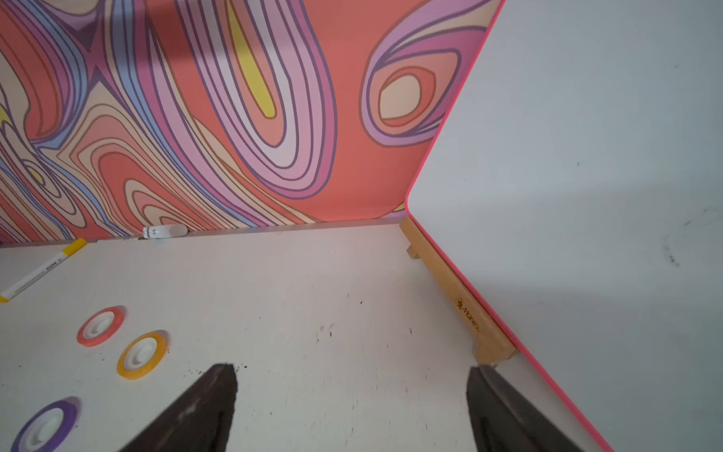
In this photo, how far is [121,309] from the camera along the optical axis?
389 millimetres

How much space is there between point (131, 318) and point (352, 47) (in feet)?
1.51

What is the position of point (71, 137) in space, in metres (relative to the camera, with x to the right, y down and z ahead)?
(-0.478, -0.136, 0.439)

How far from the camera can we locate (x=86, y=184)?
49.2cm

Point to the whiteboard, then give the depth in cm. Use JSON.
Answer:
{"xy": [608, 195], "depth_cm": 19.2}

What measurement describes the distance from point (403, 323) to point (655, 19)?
12.18 inches

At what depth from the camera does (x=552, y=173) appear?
225 millimetres

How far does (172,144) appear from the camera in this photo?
0.44 m

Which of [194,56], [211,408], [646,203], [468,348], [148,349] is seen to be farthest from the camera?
[194,56]

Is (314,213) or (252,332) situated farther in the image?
(314,213)

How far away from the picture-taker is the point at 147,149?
44.6cm

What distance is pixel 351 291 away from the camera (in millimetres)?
367

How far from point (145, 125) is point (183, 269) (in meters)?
0.22

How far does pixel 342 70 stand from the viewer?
364mm

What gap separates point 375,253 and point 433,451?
0.758 ft

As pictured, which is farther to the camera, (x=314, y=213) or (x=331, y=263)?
(x=314, y=213)

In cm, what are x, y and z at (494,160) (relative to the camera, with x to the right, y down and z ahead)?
(13.4, -6.2, 27.3)

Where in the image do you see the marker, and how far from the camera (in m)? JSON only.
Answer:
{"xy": [43, 270], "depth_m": 0.469}

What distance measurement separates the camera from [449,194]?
32.1 centimetres
